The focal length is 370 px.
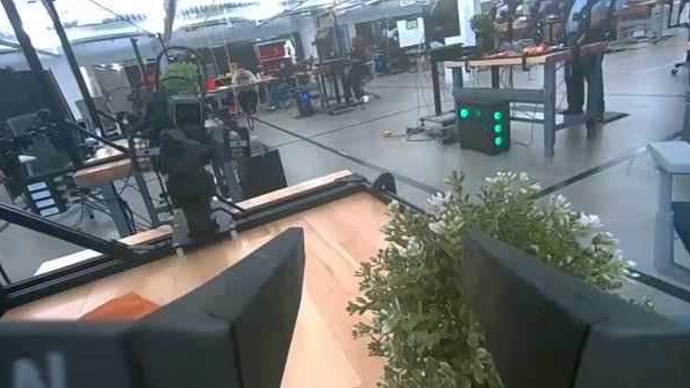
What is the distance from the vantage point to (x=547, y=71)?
2.933 meters

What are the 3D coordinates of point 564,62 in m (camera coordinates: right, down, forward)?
(1.853, -1.110, 3.072)

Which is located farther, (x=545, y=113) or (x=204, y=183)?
(x=545, y=113)

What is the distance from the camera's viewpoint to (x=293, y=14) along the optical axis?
4.734m

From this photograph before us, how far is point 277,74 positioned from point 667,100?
14.664ft

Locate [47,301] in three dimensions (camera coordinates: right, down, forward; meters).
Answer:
(-0.522, 0.189, 0.665)

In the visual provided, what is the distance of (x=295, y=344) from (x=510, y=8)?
4.048 m

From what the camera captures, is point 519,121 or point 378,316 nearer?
point 378,316

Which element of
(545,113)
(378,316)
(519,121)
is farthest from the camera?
(519,121)

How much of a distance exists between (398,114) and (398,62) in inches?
27.50

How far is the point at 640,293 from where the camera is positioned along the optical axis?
150.7 centimetres

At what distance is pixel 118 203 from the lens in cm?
182.0

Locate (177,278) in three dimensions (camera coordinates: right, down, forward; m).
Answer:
(-0.292, 0.147, 0.659)

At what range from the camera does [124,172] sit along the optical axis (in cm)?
177.2

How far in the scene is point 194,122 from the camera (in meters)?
0.624

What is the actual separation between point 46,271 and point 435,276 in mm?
839

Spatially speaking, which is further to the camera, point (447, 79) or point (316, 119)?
point (316, 119)

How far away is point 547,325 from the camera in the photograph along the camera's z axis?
6.9 centimetres

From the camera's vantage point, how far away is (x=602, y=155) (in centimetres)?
292.9

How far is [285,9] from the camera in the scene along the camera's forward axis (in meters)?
4.705

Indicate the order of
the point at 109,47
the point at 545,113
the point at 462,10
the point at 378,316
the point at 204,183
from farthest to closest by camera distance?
1. the point at 109,47
2. the point at 462,10
3. the point at 545,113
4. the point at 204,183
5. the point at 378,316

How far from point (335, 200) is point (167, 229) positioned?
1.323 ft

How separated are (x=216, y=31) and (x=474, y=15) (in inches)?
120.57
